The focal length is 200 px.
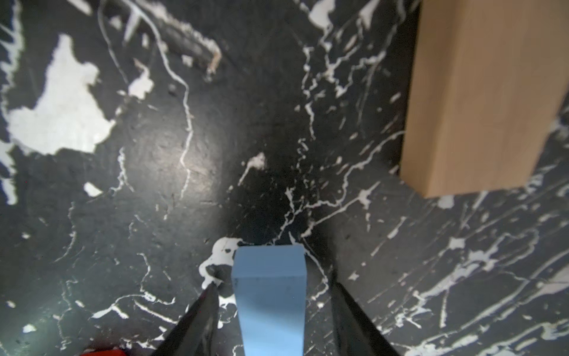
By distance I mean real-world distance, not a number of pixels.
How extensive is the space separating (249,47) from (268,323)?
9.7 centimetres

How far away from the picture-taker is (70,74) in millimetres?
60

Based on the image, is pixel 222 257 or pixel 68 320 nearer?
pixel 222 257

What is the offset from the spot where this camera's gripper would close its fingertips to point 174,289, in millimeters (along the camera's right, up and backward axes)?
(-51, 0, -4)

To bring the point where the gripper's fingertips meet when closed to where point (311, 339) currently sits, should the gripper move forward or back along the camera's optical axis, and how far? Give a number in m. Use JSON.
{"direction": "forward", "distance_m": 0.020}

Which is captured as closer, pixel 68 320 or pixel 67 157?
pixel 67 157

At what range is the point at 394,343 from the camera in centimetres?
11.6

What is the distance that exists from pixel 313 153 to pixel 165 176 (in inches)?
2.15

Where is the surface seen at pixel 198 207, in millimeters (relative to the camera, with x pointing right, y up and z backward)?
(-31, -10, -79)

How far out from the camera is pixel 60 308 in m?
0.106

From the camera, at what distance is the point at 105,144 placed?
0.069m

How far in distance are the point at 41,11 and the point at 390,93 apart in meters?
0.101

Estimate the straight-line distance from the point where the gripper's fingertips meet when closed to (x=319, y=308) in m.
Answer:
0.026

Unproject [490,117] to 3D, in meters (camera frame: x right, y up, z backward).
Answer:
(0.056, 0.015, -0.052)

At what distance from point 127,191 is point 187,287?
5.2 cm

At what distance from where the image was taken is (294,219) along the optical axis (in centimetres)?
8.1

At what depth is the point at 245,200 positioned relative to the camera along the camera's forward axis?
0.077 meters

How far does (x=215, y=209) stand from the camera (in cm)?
7.9

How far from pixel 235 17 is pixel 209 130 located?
0.100 ft

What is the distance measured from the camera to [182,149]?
6.9 cm

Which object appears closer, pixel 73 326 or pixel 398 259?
pixel 398 259

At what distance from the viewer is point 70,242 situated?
87 millimetres

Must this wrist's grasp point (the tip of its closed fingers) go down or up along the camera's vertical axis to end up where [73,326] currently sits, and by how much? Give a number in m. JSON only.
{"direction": "down", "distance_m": 0.027}

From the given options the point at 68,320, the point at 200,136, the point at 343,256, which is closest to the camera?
the point at 200,136

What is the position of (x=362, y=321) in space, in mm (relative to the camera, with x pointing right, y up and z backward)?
(31, -46, -70)

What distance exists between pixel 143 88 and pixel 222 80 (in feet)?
0.080

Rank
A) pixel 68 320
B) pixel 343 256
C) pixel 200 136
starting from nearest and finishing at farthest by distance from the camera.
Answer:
1. pixel 200 136
2. pixel 343 256
3. pixel 68 320
